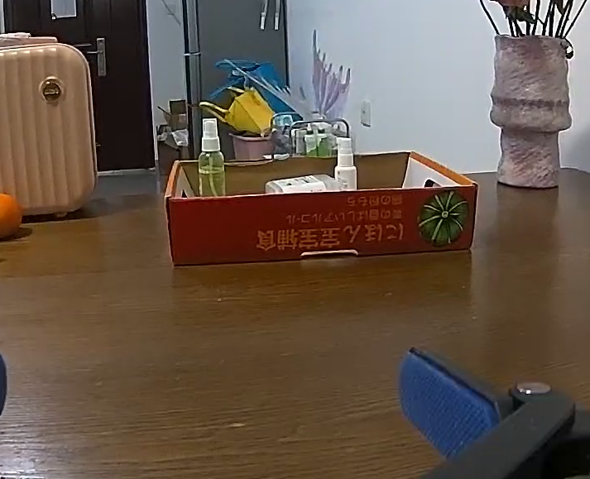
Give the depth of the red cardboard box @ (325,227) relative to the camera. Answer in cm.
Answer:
63.3 centimetres or so.
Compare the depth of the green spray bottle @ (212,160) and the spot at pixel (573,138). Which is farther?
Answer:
The spot at pixel (573,138) is deeper.
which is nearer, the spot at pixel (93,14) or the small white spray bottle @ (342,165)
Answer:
The small white spray bottle @ (342,165), by the look of it.
